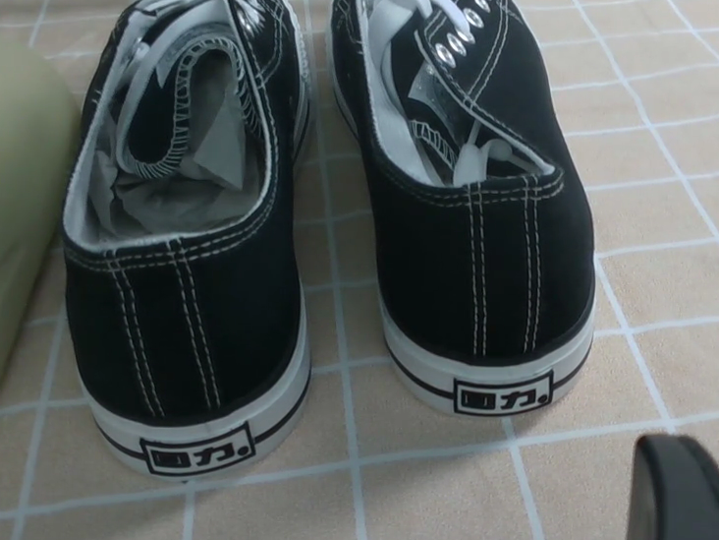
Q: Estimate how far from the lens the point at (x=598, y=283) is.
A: That's 30.9 cm.
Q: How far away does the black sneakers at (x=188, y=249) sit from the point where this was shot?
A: It's roughly 22.8 cm from the lens.
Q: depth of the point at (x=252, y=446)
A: The camera is 26.3 cm from the point at (x=252, y=446).
